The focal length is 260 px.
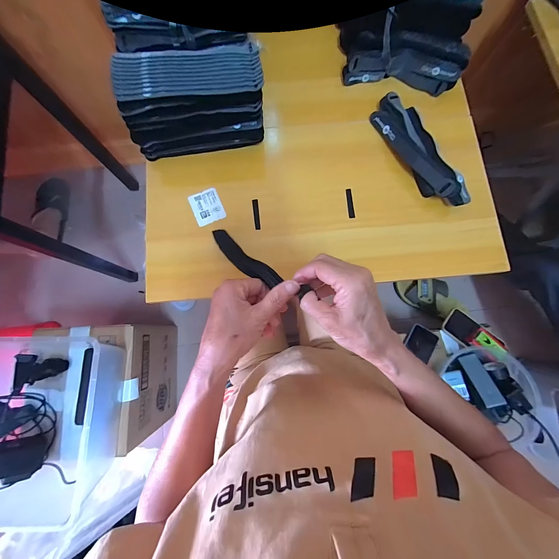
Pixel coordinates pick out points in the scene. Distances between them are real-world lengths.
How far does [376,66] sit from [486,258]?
0.39 meters

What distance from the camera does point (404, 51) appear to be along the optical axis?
462 millimetres

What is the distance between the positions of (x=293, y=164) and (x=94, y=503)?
0.96 m

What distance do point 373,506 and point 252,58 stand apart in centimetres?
51.1

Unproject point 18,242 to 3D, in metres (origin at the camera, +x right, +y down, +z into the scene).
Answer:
(-0.516, -0.072, 0.522)

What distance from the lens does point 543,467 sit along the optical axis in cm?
80.7

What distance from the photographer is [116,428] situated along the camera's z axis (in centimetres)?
56.5

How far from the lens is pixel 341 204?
18.17 inches

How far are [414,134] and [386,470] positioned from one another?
1.604 ft

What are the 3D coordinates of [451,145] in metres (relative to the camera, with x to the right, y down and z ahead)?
(0.331, -0.259, 0.508)

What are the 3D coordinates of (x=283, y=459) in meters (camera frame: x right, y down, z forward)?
(0.003, 0.145, 0.213)

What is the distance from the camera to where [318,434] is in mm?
234

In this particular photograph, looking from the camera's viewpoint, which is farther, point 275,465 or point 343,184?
point 343,184

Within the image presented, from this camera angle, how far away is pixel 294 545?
0.500ft

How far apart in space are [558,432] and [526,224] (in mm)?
721

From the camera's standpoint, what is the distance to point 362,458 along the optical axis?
0.20 metres

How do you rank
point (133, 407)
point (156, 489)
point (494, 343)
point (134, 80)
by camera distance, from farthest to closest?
point (494, 343) → point (133, 407) → point (134, 80) → point (156, 489)

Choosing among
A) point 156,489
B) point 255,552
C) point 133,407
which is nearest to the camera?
point 255,552

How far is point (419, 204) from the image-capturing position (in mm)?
462

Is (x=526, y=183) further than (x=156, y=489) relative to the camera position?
Yes

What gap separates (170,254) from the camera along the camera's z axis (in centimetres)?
43.8

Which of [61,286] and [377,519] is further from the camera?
[61,286]

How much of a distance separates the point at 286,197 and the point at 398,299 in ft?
2.08
